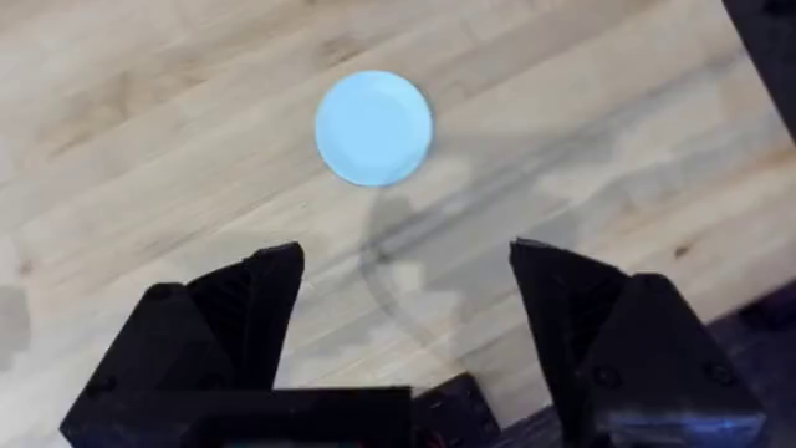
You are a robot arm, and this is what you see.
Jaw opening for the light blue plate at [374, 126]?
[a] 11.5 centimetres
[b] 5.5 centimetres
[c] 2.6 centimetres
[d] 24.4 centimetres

a

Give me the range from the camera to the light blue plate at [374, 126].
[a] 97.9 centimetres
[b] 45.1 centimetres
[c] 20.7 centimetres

b

